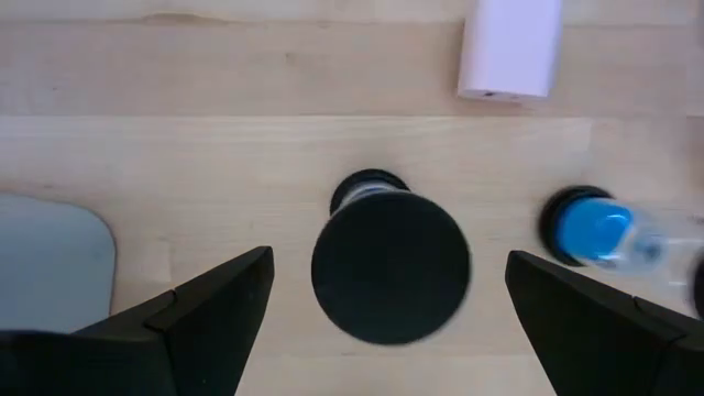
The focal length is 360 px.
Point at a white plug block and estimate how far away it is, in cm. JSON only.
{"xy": [514, 26], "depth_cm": 16.2}
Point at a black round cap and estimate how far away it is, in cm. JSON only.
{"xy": [389, 274], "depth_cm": 9.8}
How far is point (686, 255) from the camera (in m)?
0.206
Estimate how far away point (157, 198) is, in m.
0.197
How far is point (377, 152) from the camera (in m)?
0.195
